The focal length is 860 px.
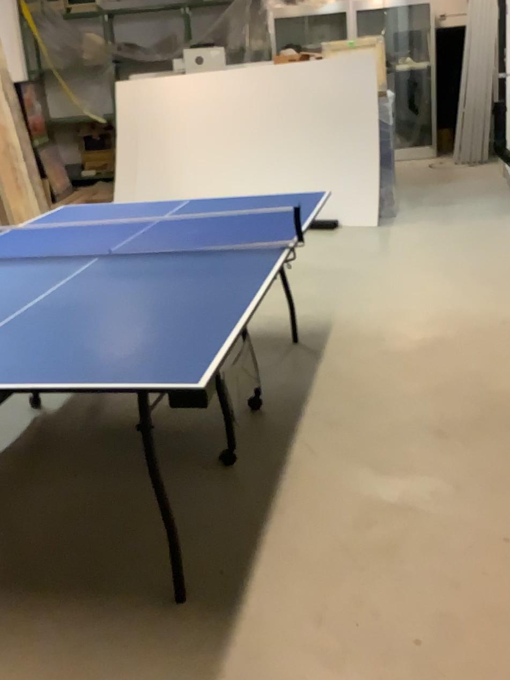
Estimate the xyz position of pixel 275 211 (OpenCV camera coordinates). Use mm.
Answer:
(82, -508, 3393)

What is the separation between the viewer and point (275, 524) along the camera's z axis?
2805 mm

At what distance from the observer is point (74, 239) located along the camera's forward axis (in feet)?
11.0

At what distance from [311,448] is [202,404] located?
523 mm

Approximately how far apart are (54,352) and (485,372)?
2284mm

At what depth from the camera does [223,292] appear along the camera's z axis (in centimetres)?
264

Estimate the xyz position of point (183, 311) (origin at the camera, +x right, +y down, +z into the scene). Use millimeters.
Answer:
(-208, -81, 2489)

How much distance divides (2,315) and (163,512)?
775 mm

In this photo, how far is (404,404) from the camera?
3651mm

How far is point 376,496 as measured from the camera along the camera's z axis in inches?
115

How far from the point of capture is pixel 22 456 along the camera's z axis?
3.45m

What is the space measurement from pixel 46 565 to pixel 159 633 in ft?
1.72

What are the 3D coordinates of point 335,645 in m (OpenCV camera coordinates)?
(0.20, 0.77, 2.24)

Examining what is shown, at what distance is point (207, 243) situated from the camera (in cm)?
321

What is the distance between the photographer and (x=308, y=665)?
2.17m

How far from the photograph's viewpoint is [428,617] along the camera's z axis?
233 cm
